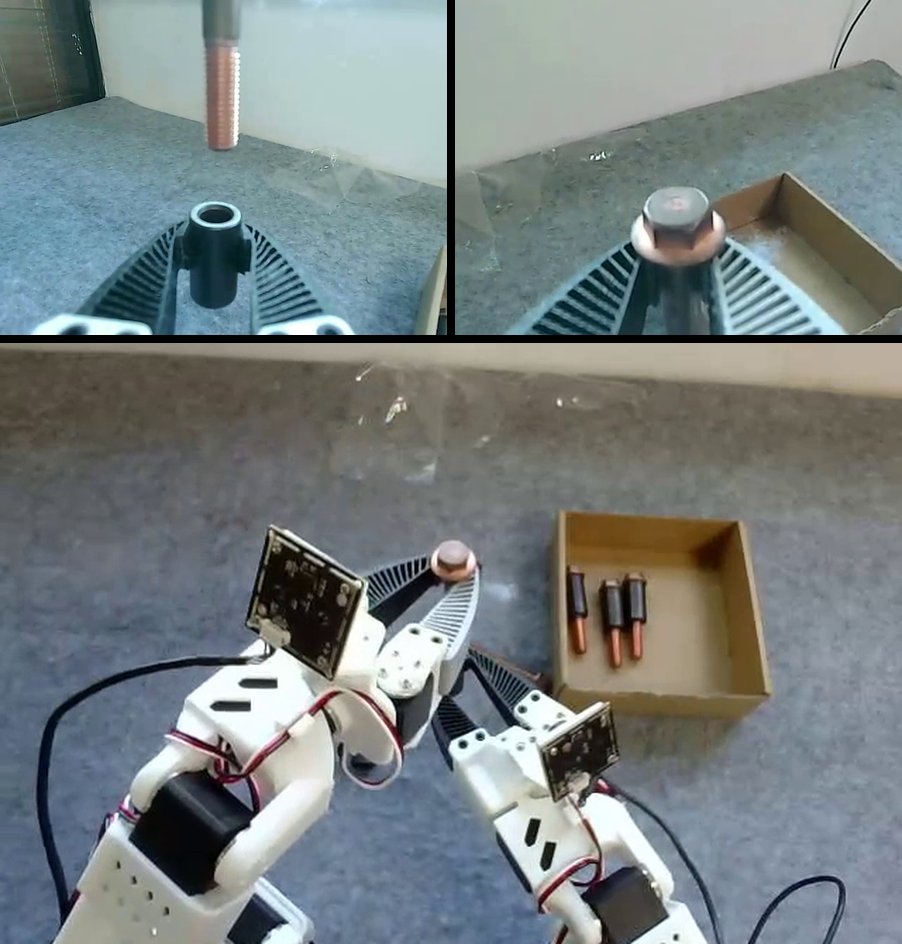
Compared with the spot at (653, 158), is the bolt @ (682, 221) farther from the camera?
no
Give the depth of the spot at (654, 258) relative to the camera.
~110 millimetres
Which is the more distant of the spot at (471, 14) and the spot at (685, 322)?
the spot at (471, 14)
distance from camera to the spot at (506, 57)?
~463 millimetres
